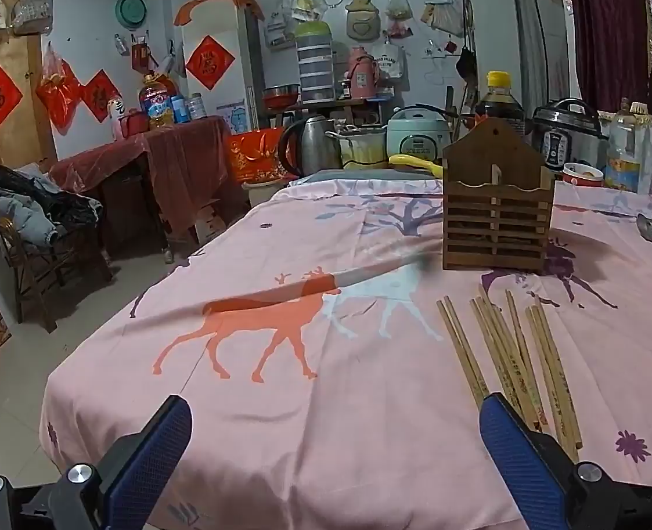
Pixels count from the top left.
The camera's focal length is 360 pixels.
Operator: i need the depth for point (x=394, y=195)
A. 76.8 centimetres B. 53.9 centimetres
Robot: A.
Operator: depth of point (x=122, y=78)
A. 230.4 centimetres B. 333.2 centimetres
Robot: A.
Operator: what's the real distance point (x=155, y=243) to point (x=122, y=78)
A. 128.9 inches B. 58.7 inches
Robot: B.
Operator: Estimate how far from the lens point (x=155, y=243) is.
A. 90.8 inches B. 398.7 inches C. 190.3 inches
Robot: A.
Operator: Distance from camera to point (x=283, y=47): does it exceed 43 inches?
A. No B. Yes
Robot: B.
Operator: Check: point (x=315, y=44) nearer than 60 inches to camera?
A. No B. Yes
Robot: A.
